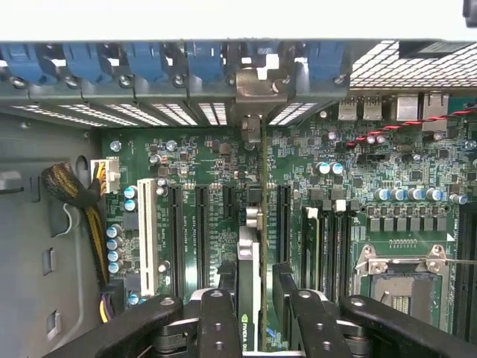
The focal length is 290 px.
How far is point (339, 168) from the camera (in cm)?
21.9
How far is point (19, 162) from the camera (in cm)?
14.5
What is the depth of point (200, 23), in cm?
7.0
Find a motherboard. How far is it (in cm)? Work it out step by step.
Pixel: (361, 195)
Endpoints: (108, 249), (459, 211)
Size in the image = √((459 - 108)² + (249 - 211)²) = 353 px
Real size ≈ 27.4 cm
Distance from the camera = focal length · real size / size in the image = 290 · 27.4 / 353 = 22.5 cm
